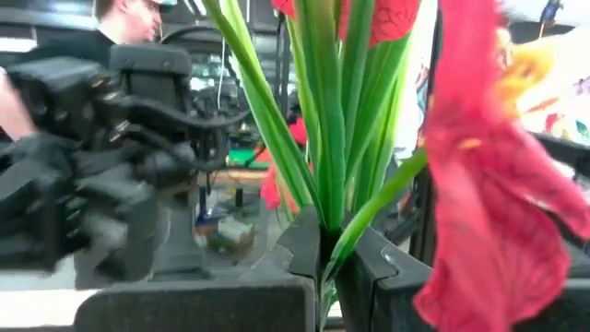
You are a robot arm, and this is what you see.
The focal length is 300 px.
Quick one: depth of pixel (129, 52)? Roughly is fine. Depth: 9 in.
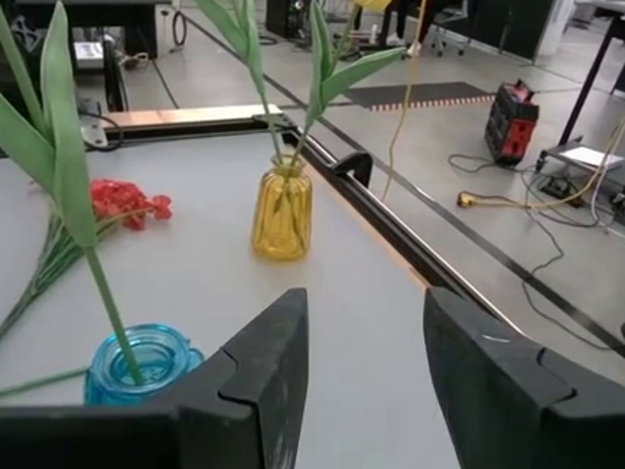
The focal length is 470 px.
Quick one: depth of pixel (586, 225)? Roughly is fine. Depth: 110 in.
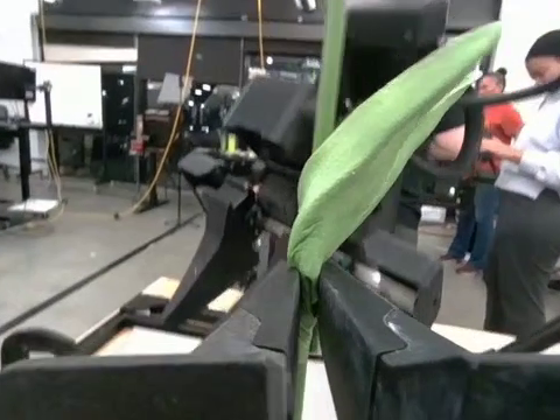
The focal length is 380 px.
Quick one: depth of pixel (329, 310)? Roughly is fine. Depth: 3 in.
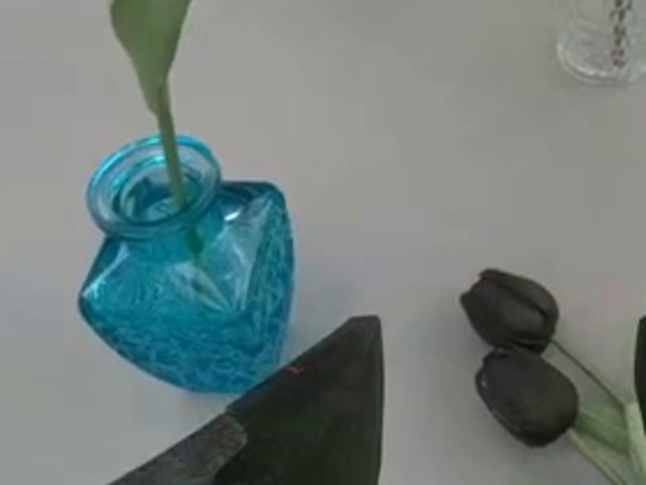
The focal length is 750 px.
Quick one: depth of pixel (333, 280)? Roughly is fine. Depth: 15 in.
